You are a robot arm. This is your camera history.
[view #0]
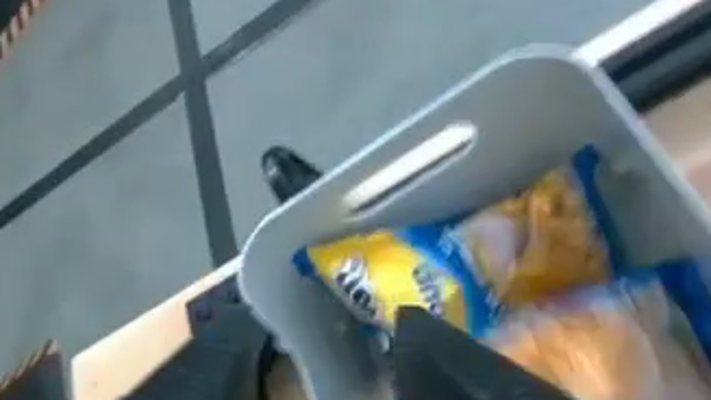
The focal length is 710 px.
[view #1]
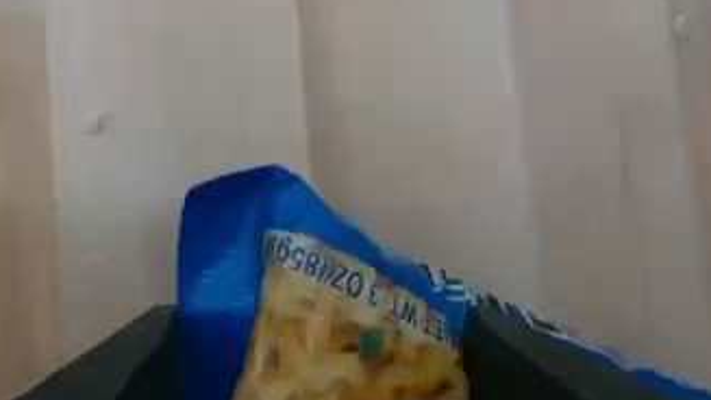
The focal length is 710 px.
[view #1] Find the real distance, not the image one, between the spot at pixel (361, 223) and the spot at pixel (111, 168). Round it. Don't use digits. Five centimetres
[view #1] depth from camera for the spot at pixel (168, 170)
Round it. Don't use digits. Eleven centimetres
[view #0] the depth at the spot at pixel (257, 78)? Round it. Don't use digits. One hundred sixty-one centimetres
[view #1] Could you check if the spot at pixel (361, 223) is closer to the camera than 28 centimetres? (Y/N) Y
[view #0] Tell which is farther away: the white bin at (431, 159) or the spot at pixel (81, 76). The spot at pixel (81, 76)
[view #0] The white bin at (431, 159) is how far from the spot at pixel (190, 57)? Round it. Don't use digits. One hundred sixty-one centimetres
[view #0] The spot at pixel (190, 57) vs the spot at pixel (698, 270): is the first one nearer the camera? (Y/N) N
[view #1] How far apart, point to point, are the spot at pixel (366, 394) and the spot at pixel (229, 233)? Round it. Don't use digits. Three centimetres
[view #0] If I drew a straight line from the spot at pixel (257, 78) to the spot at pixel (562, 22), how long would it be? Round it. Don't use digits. Sixty-seven centimetres
